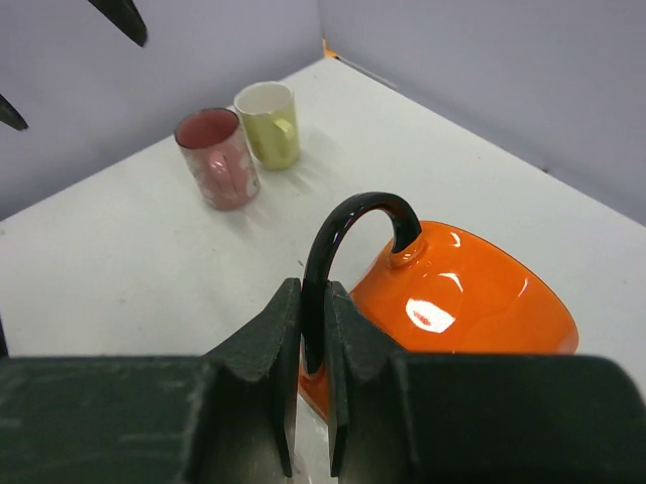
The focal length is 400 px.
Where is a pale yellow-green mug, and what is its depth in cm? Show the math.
Position in the image: (265, 103)
Opposite edges: (262, 83), (271, 169)
Size in pixels = √((271 - 262)² + (169 - 83)²) = 86 px
True size ≈ 12.5 cm
Depth = focal length · true size / size in pixels = 400 · 12.5 / 86 = 58.1 cm
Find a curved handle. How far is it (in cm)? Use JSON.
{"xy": [218, 166], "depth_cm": 49.7}
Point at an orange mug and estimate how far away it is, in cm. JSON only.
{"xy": [442, 291], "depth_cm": 13.5}
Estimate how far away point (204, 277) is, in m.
0.51
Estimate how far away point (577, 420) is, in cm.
3.1
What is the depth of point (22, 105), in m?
0.60
